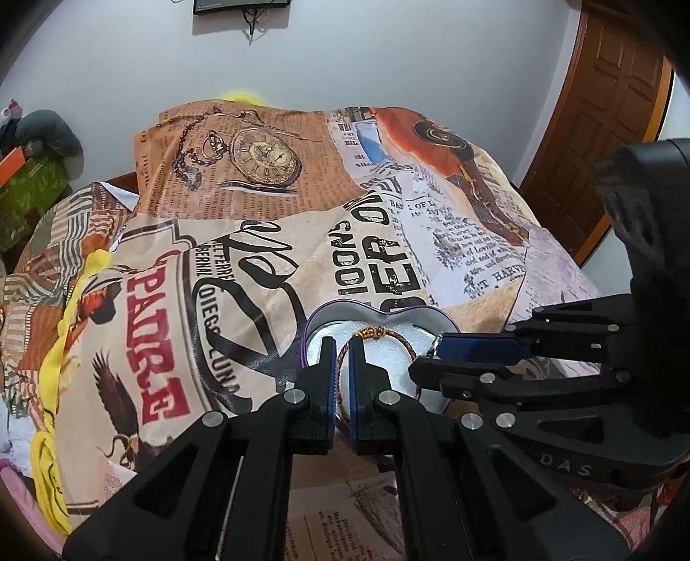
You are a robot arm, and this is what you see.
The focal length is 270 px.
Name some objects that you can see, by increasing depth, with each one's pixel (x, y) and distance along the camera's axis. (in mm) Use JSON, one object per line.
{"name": "braided bracelet", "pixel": [376, 333], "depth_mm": 161}
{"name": "heart-shaped metal tin", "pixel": [429, 322], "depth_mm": 169}

